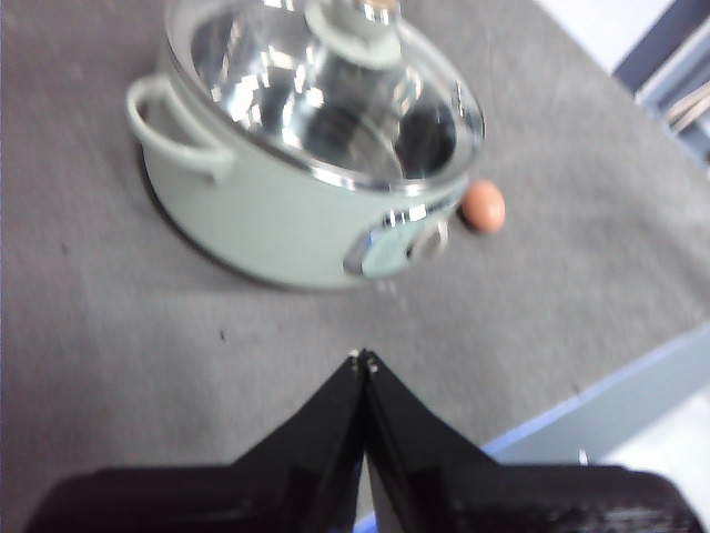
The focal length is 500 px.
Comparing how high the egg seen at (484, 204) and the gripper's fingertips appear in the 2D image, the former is higher.
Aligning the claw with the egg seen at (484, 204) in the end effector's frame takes 12.8 centimeters right and 5.3 centimeters down.
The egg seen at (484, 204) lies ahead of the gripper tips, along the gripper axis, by 40.7 centimeters.
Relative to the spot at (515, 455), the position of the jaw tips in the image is higher.
